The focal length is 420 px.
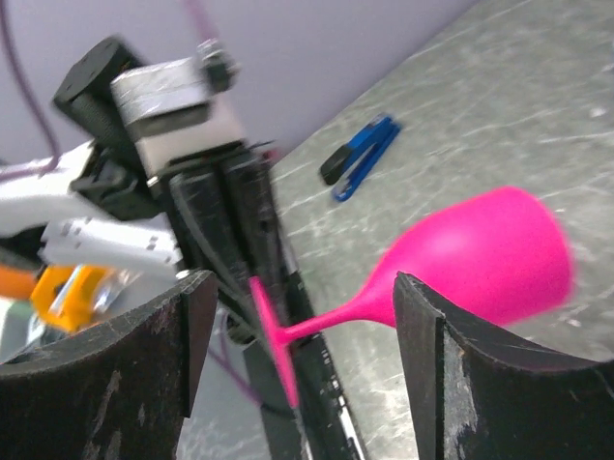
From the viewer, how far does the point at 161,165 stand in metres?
0.244

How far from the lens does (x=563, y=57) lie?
1.785 feet

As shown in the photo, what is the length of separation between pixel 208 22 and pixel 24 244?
39.1cm

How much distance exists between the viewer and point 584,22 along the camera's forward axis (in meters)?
0.549

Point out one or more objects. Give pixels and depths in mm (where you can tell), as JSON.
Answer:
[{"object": "blue clip", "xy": [360, 155], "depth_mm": 632}, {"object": "pink wine glass", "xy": [483, 252]}]

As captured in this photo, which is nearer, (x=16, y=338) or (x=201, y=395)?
(x=201, y=395)

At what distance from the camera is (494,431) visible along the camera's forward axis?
65mm

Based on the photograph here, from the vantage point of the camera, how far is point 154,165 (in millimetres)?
243

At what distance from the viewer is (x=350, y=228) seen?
0.619 meters

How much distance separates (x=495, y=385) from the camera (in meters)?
0.064

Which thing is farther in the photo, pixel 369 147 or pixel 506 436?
pixel 369 147

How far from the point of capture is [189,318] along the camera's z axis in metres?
0.124

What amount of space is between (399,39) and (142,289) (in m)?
0.668

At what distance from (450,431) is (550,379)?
4.5 cm

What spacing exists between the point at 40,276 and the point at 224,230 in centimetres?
89.3

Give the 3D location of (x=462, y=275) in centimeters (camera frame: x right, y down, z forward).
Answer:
(7.9, 2.3, 21.0)

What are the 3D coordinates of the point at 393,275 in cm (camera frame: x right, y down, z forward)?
(4.7, 2.5, 22.9)

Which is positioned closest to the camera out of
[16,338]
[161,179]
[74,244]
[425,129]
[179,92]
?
[179,92]
